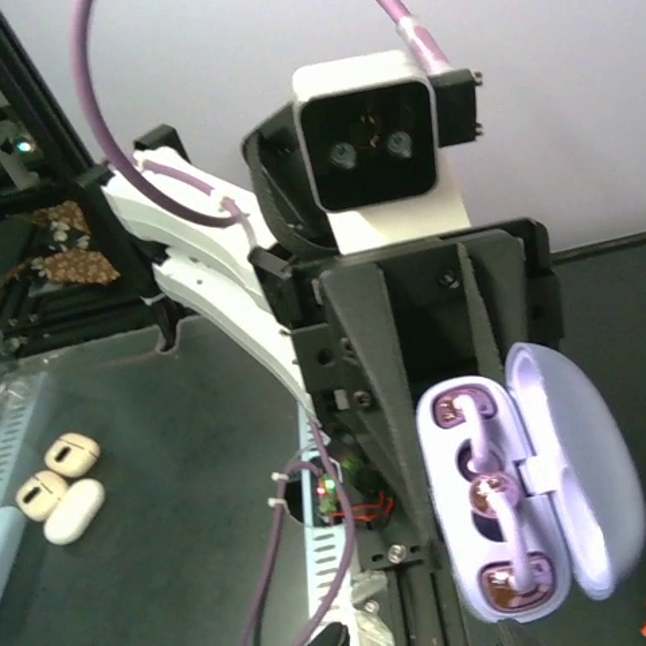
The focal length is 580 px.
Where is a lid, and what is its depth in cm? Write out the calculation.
Location: (586, 463)
Edge pixels: (527, 343), (628, 572)
Apparent size = √((628 - 527)² + (572 - 343)²) = 250 px
Physical size ≈ 5.7 cm
Depth = focal length · physical size / apparent size = 580 · 5.7 / 250 = 13.2 cm
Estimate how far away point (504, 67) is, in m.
0.637
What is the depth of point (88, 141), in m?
0.620
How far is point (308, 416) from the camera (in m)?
0.645
